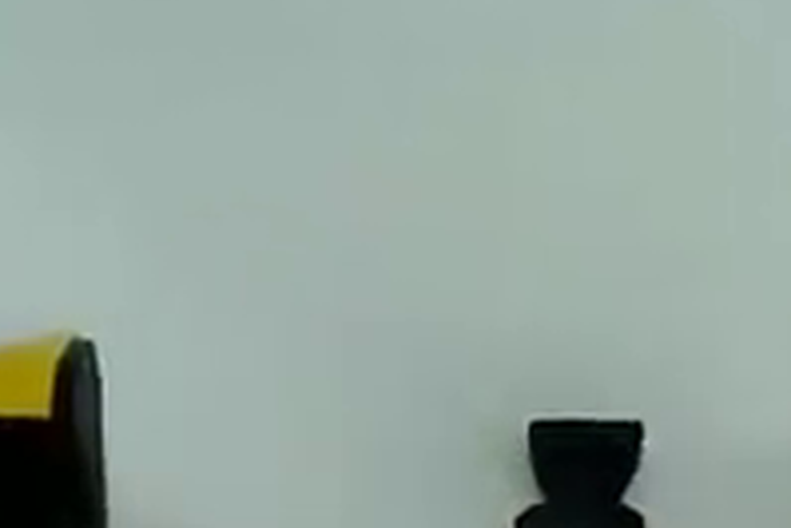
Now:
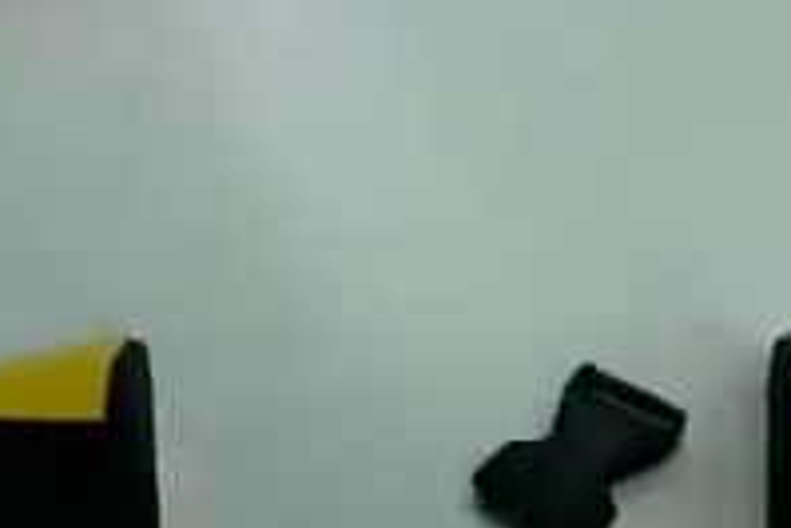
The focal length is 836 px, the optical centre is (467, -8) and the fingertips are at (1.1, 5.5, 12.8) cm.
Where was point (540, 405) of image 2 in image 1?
[513, 475]
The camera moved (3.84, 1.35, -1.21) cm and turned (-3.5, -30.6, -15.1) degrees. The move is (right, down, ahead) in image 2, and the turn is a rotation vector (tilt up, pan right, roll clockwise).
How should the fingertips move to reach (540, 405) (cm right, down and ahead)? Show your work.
Same point in image 1: (513, 475)
Lens distortion: large, but it mostly cancels out here
With the camera's turn undone = (513, 475) rotated by (3.5, 30.6, 15.1) degrees = (857, 530)
Disparity in x = 857 − 540 = 317 px
Pixels from centre = 857 − 467 = 390 px
Depth = (focal length × move right − pixels from centre × move ahead) / disparity = (836 × 3.84 − 390 × (-1.21)) / 317 = (3210.24 − (-471.9)) / 317 = 3682.14 / 317 = 11.6 cm
Right of the camera ≈ 1.1 cm
Down from the camera ≈ 6.3 cm
From the fingertips = (right, down, depth) − fingertips = (1.1, 6.3, 11.6) − (1.1, 5.5, 12.8) = (0.0, 0.8, -1.2) cm
Between the fingers? yes
